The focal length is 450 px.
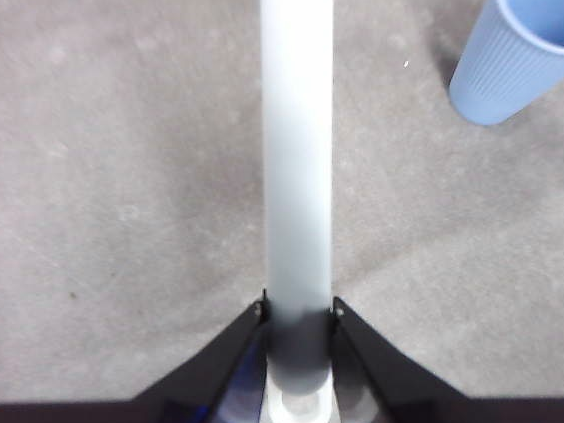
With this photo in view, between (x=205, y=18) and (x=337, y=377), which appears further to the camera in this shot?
(x=205, y=18)

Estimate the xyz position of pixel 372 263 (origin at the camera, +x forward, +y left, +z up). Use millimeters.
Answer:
(328, -66, -38)

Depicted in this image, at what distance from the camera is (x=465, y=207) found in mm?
346

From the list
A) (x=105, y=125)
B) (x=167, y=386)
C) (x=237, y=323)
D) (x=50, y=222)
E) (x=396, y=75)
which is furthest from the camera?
(x=396, y=75)

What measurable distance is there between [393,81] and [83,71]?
9.92 inches

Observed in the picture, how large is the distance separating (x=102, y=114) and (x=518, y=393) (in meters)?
0.364

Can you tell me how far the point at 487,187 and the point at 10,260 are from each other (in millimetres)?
353

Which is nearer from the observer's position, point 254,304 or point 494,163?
point 254,304

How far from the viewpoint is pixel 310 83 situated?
0.107 m

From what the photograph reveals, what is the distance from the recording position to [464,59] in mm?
338

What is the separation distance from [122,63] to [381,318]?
285mm

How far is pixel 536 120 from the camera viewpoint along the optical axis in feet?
1.229

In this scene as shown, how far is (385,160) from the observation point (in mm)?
356

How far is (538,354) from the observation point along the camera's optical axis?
31.1 cm

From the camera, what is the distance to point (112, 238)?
32.6 centimetres

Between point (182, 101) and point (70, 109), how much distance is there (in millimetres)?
84

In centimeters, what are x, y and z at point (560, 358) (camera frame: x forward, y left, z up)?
(31.0, -19.5, -10.3)

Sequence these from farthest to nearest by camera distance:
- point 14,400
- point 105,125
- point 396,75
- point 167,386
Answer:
point 396,75
point 105,125
point 14,400
point 167,386

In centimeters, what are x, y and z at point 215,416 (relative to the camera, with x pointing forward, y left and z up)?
(7.9, 1.2, -3.6)

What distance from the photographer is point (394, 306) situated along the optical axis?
0.318 metres

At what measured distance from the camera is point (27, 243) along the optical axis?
322mm

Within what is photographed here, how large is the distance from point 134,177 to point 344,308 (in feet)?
0.856
